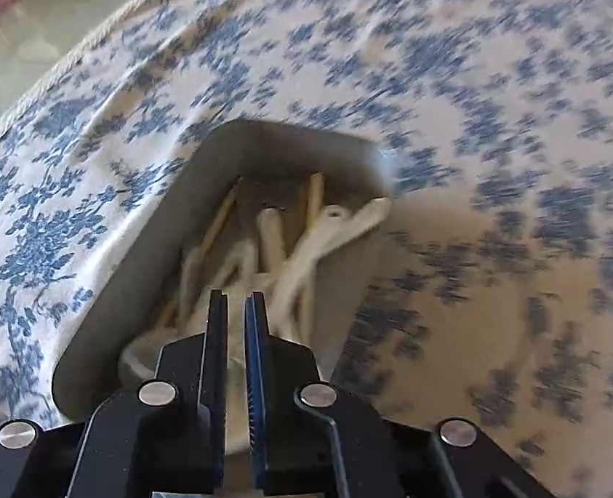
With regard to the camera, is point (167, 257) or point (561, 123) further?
point (561, 123)

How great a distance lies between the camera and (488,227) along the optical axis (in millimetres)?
277

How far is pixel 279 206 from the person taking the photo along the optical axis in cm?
29.7

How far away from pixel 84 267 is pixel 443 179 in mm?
258

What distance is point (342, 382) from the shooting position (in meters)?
0.232

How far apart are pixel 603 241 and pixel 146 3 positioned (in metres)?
0.603

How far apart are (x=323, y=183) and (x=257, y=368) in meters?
0.217

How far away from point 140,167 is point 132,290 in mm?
144

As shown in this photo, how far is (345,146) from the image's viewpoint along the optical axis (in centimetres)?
26.6

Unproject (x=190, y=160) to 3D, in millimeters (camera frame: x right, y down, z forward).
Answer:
(-69, -53, 258)

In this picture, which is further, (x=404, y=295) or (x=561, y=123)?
(x=561, y=123)

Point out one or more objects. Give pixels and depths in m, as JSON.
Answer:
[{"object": "white utensils", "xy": [294, 259], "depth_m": 0.258}]

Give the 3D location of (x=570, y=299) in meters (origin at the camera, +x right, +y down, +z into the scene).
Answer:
(0.164, 0.035, 0.242)

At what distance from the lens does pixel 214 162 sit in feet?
0.926

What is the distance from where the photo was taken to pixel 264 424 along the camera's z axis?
78 mm

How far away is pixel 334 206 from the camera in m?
0.285

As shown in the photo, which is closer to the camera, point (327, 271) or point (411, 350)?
point (411, 350)

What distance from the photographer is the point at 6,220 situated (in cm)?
31.9
